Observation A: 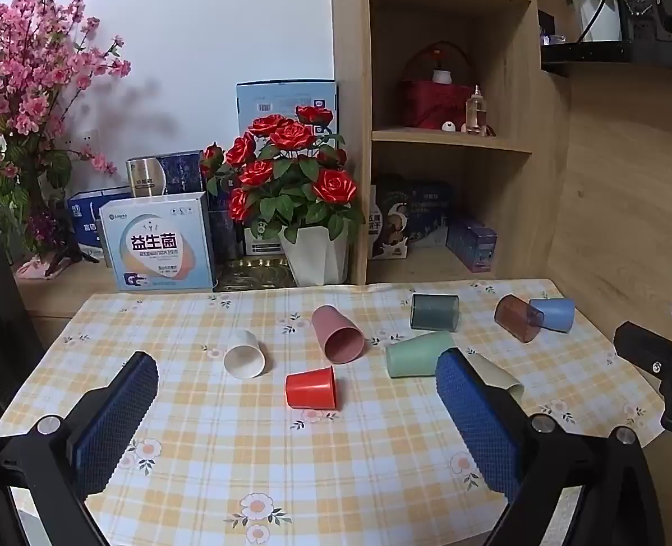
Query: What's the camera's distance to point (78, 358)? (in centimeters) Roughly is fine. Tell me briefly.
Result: Depth: 51 centimetres.
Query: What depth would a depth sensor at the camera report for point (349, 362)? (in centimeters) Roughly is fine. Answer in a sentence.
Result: Point (349, 362) sits about 57 centimetres away.
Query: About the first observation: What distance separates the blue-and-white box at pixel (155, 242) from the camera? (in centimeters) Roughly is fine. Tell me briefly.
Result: 75 centimetres from the camera.
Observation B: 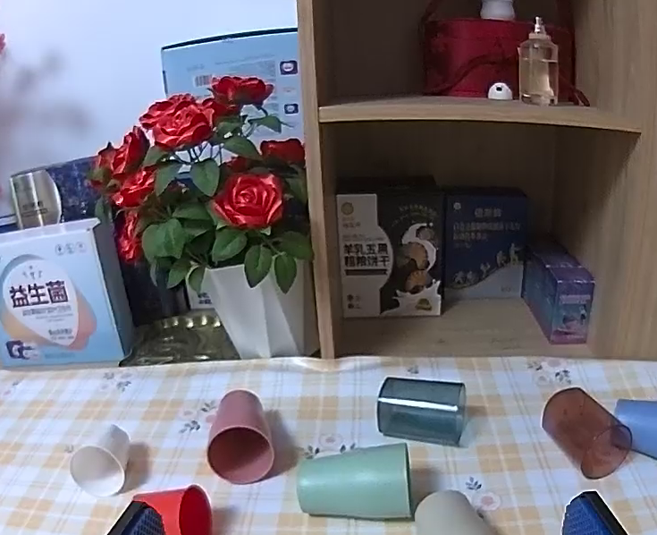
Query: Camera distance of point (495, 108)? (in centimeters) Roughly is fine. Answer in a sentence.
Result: Point (495, 108) sits about 62 centimetres away.
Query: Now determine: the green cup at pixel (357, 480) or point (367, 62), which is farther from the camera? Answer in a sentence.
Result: Point (367, 62) is deeper.
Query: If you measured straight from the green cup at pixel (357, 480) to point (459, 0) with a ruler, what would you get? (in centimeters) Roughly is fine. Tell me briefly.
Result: Best guess: 77 centimetres.
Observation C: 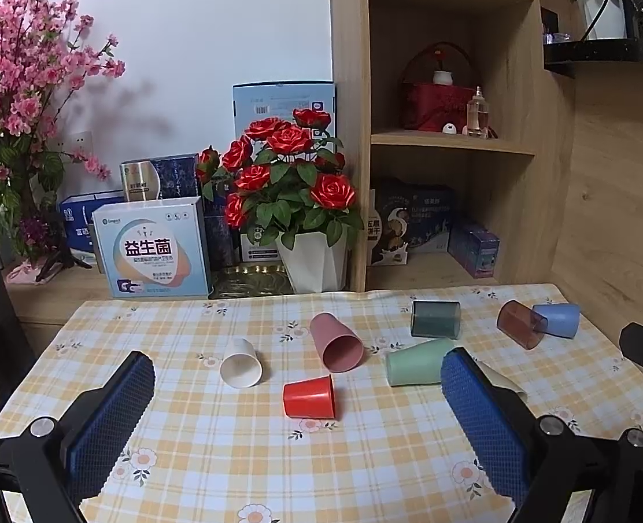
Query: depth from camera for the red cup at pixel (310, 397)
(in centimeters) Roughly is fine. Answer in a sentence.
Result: I'd estimate 45 centimetres.
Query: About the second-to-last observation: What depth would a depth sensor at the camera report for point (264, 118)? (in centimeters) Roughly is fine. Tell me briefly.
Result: 69 centimetres from the camera.
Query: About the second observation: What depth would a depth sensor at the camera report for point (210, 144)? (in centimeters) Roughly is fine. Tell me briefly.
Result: About 63 centimetres from the camera.
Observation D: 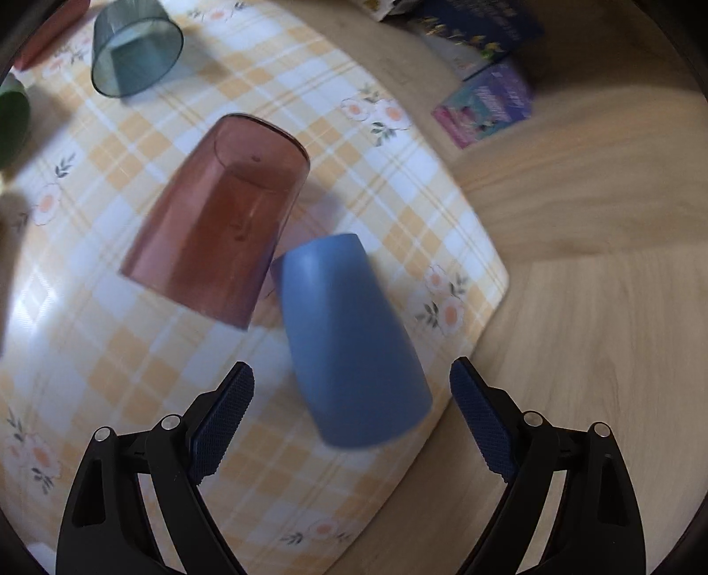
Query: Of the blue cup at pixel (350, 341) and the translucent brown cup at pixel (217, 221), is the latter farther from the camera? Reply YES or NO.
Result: NO
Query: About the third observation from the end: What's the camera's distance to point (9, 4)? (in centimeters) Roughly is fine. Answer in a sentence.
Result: The depth is 94 centimetres.
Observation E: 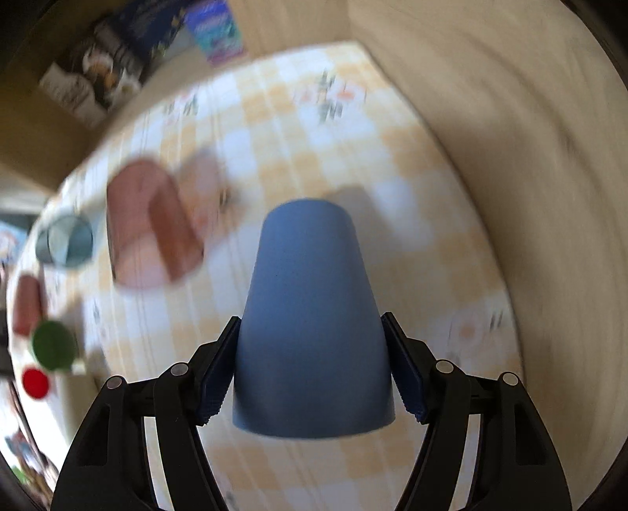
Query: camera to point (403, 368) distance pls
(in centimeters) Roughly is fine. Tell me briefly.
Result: Around 8 centimetres.
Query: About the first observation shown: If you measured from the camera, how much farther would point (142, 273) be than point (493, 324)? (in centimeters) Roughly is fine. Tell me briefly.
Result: About 10 centimetres further away.
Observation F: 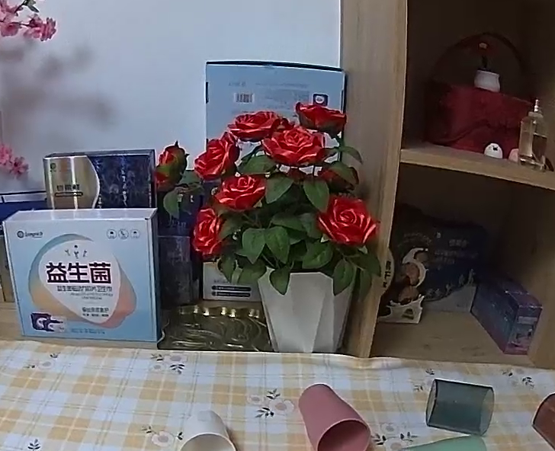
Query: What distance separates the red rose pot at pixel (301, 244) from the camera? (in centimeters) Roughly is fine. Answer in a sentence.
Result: The camera is 65 centimetres from the red rose pot at pixel (301, 244).
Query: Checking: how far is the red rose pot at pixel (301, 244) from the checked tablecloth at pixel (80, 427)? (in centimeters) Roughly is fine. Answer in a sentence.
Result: They're about 39 centimetres apart.
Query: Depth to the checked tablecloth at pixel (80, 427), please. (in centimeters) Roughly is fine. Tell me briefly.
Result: 53 centimetres.
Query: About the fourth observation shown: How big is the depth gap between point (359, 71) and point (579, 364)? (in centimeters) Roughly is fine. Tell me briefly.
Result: Around 5 centimetres deeper.
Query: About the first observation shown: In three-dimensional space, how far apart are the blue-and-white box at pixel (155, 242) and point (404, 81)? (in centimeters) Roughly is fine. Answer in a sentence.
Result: It's about 77 centimetres.
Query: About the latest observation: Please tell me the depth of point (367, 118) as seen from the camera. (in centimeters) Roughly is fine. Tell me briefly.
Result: About 76 centimetres from the camera.
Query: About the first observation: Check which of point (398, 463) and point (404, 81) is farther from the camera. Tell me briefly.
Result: Looks like point (404, 81).
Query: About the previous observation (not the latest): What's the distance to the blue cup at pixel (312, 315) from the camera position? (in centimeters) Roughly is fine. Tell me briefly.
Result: Somewhere near 8 centimetres.
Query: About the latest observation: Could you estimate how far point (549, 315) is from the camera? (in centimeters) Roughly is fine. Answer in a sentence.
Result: It's 82 centimetres away.
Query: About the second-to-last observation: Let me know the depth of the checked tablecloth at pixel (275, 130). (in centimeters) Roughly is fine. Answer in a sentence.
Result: That's 19 centimetres.
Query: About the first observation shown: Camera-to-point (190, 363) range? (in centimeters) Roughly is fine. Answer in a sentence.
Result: Point (190, 363) sits about 54 centimetres away.
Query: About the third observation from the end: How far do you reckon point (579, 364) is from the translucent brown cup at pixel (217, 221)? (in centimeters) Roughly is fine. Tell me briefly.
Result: About 26 centimetres apart.
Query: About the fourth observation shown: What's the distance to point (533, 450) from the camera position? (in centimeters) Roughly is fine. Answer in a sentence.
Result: It's roughly 5 centimetres from the lens.
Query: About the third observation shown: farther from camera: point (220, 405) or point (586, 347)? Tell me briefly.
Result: Point (586, 347), by depth.
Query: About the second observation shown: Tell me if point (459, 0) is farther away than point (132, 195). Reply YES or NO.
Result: YES
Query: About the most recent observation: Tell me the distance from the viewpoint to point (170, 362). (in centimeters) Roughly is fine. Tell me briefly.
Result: Estimated at 70 centimetres.
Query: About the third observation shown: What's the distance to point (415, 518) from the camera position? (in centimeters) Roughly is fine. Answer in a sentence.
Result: That's 32 centimetres.
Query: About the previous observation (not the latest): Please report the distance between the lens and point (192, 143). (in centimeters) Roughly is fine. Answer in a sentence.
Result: That's 20 centimetres.
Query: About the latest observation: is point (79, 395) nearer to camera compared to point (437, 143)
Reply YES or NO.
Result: YES
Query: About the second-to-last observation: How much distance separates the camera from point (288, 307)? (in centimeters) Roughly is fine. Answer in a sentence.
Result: That's 9 centimetres.
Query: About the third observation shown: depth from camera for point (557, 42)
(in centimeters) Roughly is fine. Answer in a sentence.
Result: The depth is 54 centimetres.
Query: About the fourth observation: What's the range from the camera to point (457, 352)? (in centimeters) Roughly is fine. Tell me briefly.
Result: Around 24 centimetres.
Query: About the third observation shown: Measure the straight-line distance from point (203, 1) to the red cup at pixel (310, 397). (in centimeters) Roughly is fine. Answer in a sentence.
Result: My estimate is 102 centimetres.
